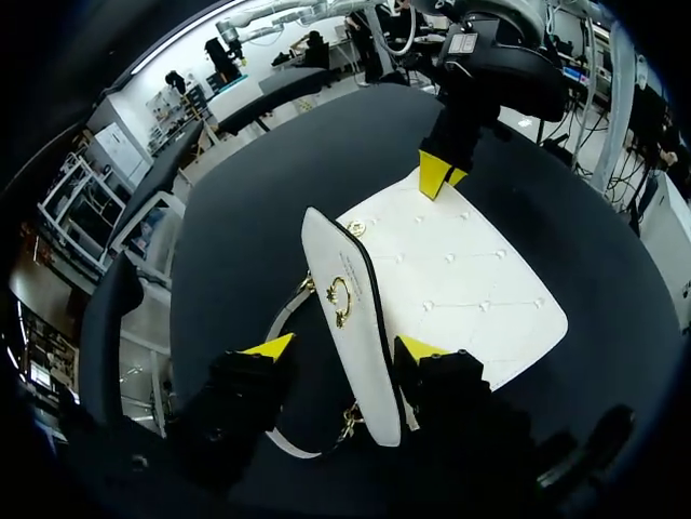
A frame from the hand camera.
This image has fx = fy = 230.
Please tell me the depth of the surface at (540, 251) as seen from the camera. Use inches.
Looks like 7.1 in.
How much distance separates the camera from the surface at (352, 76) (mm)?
Somewhere near 3501 mm.
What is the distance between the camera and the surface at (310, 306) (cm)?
Close to 23.6 cm.
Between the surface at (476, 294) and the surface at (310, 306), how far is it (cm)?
Approximately 16.3 cm.
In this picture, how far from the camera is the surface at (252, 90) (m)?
Approximately 1.014 m.
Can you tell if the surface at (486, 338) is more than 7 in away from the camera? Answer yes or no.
no
